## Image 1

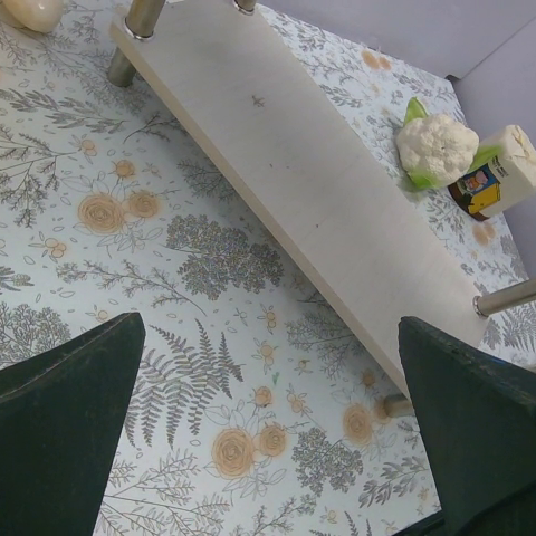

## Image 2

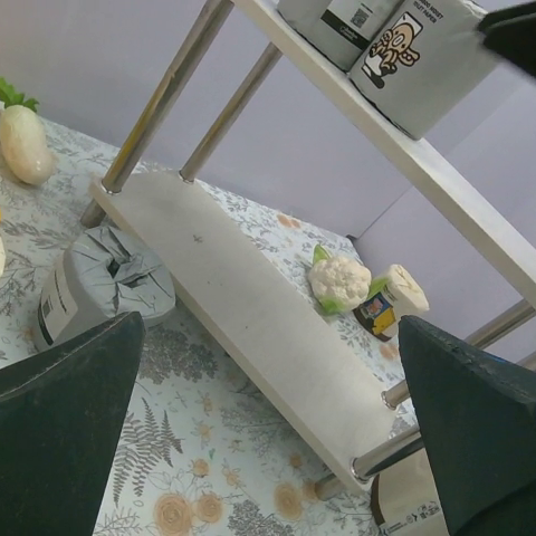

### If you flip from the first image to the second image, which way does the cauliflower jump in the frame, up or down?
down

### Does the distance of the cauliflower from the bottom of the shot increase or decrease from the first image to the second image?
decrease

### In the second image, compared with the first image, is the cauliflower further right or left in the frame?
left

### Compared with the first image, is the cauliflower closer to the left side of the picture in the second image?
yes

